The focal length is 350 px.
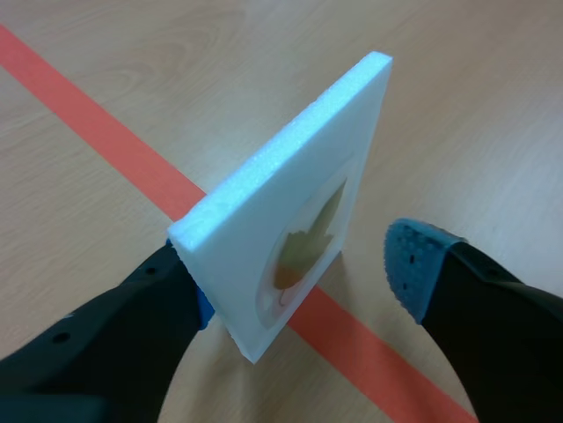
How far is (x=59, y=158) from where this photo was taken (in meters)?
0.171

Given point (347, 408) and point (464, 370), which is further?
point (347, 408)

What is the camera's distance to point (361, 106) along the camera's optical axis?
7.4 cm

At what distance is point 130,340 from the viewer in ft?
0.260

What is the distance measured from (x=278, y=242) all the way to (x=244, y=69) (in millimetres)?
160

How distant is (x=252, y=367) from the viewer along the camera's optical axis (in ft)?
0.414

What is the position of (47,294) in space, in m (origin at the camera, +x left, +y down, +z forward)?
(0.095, 0.031, 0.137)

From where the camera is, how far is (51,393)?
5.9 centimetres

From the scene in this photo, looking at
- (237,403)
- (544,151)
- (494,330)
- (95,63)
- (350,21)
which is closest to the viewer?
(494,330)

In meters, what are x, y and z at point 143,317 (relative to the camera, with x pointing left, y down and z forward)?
(0.034, 0.024, 0.084)

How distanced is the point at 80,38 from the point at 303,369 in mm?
238

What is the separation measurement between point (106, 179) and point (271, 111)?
9.2cm

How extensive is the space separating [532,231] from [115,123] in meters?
0.213

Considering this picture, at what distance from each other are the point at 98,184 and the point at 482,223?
18.1cm

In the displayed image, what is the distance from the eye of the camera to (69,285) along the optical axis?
0.139 m

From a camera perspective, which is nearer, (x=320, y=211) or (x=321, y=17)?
(x=320, y=211)

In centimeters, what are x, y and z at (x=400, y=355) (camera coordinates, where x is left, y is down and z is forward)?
(-4.4, 5.2, 12.9)

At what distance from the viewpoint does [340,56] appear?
0.216m

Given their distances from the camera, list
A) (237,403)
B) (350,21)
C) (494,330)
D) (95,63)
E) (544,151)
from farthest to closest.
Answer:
(350,21) > (95,63) > (544,151) > (237,403) > (494,330)

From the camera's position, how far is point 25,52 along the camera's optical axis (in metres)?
0.210

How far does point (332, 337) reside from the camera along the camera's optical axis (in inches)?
5.19

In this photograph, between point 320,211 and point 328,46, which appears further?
point 328,46

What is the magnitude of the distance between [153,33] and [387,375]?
0.237 meters
